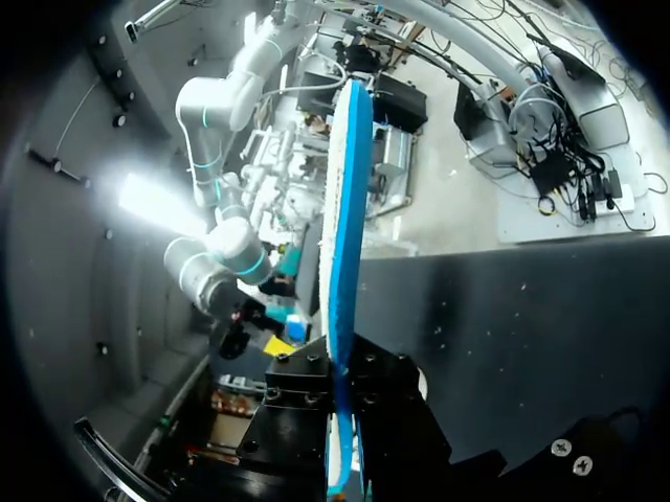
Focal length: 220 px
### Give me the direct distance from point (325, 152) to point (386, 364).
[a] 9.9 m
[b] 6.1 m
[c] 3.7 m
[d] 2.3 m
[d] 2.3 m

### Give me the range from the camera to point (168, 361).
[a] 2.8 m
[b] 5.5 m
[a] 2.8 m

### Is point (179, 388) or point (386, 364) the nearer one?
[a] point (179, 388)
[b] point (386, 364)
[b] point (386, 364)

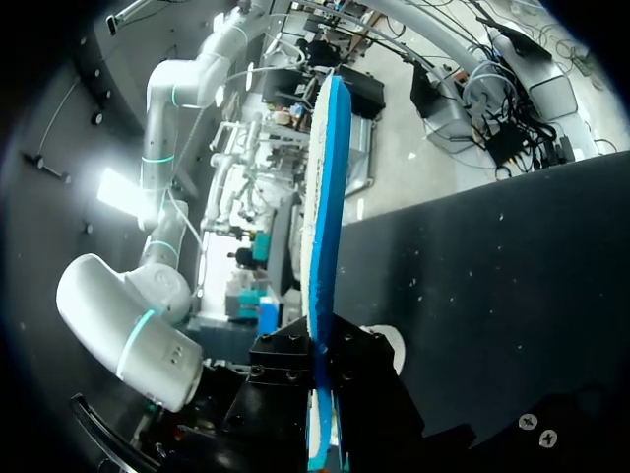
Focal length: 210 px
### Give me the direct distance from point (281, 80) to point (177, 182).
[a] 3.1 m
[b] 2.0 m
[a] 3.1 m

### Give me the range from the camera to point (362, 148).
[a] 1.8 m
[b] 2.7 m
[a] 1.8 m

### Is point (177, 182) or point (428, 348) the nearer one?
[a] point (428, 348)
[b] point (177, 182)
[a] point (428, 348)

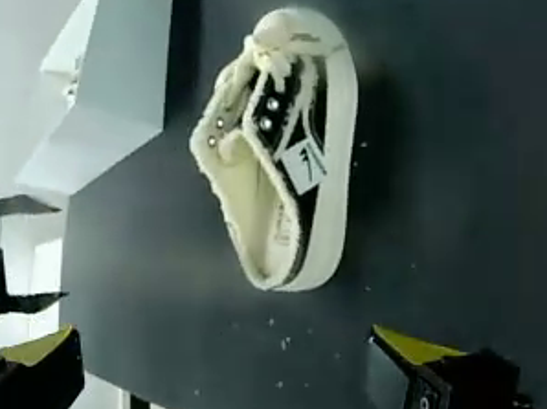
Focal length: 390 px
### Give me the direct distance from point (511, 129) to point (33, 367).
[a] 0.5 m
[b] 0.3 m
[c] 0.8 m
[b] 0.3 m

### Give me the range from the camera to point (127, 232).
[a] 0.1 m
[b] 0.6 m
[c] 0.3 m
[b] 0.6 m

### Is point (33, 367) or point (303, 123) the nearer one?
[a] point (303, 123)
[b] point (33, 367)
[b] point (33, 367)

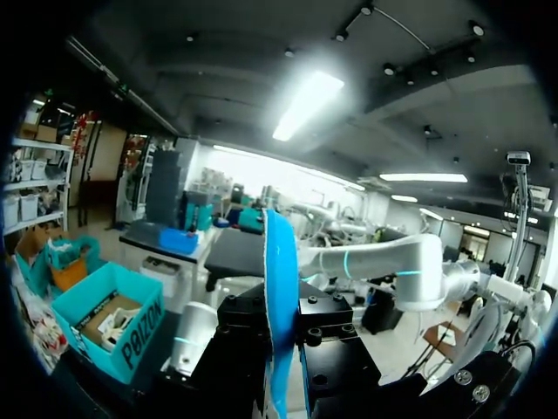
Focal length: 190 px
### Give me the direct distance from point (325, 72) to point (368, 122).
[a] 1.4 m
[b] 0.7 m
[a] 1.4 m

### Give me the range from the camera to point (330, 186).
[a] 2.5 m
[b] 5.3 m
[b] 5.3 m

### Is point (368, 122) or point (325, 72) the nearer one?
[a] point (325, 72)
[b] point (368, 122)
[a] point (325, 72)

